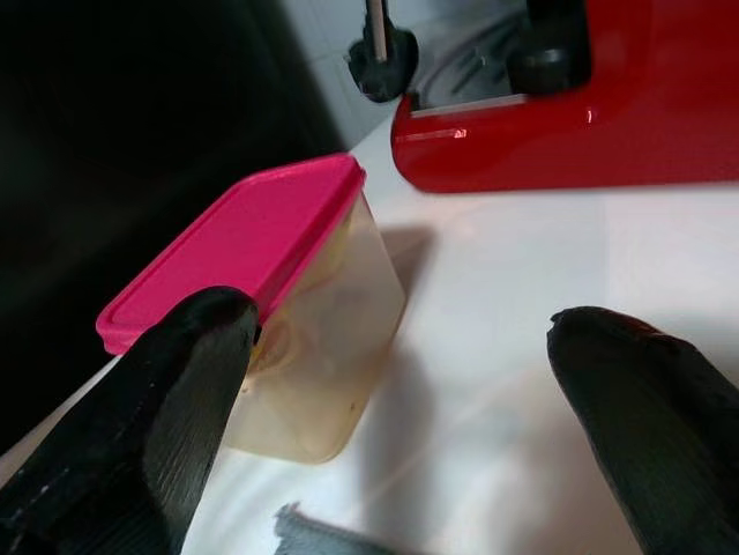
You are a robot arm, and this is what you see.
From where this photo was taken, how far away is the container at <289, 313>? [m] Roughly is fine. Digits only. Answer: 0.13
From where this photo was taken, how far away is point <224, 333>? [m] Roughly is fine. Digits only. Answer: 0.08
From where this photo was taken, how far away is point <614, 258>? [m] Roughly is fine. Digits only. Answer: 0.17
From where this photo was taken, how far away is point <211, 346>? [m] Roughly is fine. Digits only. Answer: 0.08
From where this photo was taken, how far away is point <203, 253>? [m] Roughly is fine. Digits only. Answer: 0.16
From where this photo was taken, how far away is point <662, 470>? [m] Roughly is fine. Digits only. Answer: 0.07
